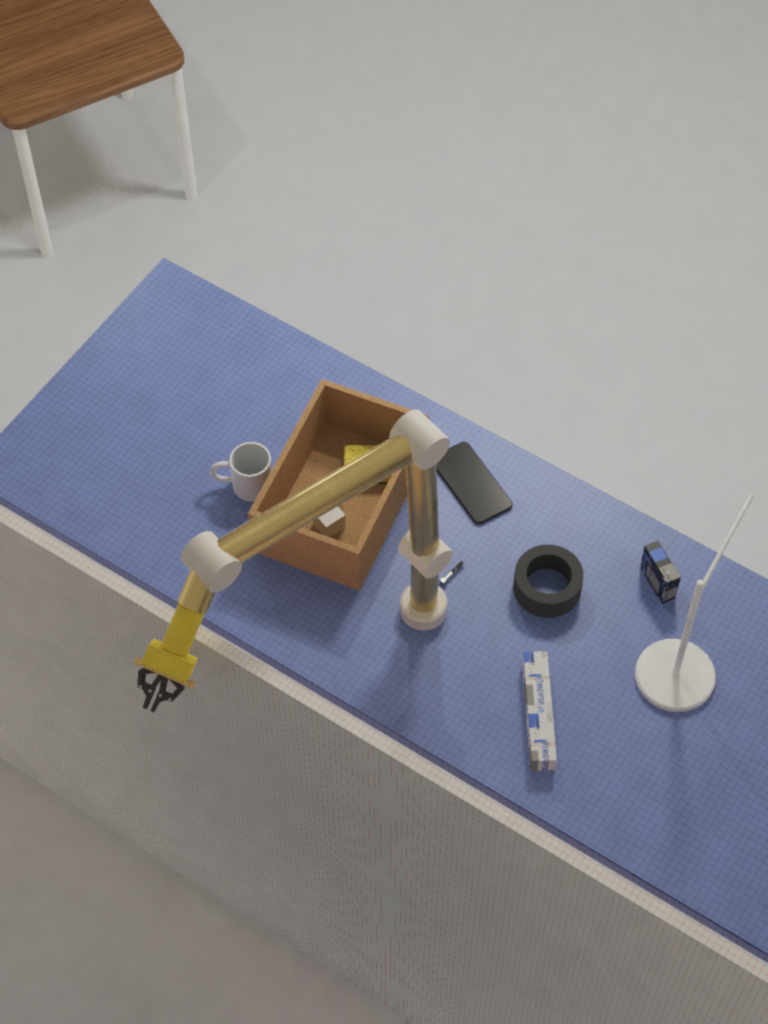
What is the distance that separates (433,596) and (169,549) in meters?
0.474

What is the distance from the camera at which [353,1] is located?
5.039 m

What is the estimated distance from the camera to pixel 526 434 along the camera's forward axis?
14.115ft

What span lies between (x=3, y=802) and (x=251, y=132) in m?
1.855

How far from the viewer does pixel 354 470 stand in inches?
107.20

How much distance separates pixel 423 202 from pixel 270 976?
195.6cm

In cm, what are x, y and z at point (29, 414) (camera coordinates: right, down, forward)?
(-63.2, -17.4, 342.4)

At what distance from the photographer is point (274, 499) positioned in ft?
10.673

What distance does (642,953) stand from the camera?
2.662 meters

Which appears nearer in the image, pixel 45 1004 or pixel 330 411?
pixel 330 411

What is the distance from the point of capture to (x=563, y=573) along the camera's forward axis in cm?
324.0

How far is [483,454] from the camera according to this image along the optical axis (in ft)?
11.078

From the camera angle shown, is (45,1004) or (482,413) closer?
(45,1004)

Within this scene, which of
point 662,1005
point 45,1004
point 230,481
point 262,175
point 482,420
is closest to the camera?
point 662,1005

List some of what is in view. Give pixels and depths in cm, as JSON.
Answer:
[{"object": "box", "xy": [539, 711], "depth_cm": 306.7}]

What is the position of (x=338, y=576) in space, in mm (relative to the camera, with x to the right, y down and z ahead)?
(-76, 108, 3218)

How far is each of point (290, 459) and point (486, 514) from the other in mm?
350

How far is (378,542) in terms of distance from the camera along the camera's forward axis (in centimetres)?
323.9
